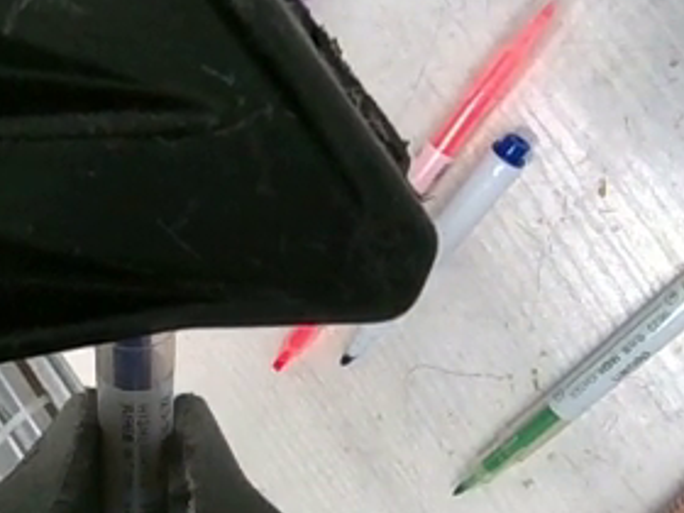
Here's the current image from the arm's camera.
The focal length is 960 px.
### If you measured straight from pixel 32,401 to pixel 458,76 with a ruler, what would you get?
About 8.8 inches.

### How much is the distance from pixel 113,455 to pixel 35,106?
About 2.5 inches.

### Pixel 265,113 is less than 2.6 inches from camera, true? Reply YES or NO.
NO.

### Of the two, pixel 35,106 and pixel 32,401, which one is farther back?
Pixel 32,401.

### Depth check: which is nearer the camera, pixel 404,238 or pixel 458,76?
Pixel 404,238.

